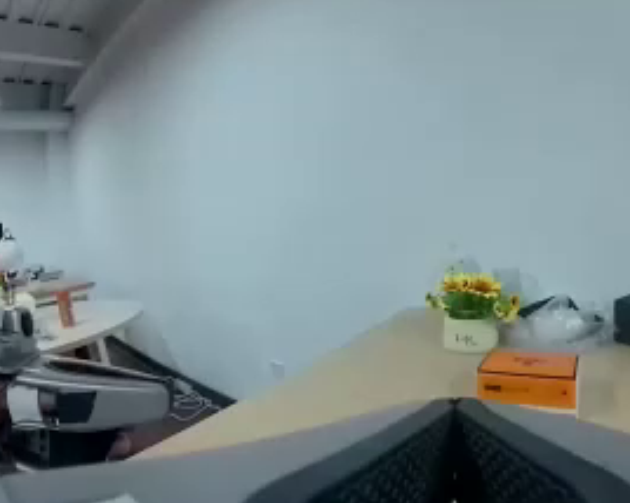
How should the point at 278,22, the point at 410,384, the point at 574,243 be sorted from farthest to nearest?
the point at 278,22, the point at 574,243, the point at 410,384

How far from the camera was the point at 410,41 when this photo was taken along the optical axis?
1013mm

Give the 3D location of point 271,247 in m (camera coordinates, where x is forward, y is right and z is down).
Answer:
(1.587, -0.185, -0.015)

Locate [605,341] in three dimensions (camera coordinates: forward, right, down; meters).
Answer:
(0.575, 0.602, 0.215)

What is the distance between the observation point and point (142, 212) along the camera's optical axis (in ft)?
8.340

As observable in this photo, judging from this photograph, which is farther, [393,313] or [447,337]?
[393,313]

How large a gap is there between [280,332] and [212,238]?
0.625 metres

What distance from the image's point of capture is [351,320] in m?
1.321

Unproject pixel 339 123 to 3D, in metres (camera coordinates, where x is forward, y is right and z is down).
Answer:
(1.242, 0.071, -0.454)

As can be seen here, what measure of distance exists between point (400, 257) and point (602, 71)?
83.0 cm

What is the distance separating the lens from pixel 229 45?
5.409ft

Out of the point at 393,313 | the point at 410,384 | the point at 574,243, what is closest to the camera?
the point at 410,384

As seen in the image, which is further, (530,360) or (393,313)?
(393,313)

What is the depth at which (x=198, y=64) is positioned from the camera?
1846 mm

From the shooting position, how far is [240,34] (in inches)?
62.24

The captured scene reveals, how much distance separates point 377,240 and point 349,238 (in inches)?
4.78

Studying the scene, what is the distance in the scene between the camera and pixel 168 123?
212.7cm

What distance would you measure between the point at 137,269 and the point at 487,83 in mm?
2693

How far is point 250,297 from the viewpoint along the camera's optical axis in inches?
69.04

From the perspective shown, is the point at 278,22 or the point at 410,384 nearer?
the point at 410,384

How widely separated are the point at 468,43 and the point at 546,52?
0.242m

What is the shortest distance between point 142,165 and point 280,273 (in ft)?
4.925

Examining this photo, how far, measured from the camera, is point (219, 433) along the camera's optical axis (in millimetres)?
613
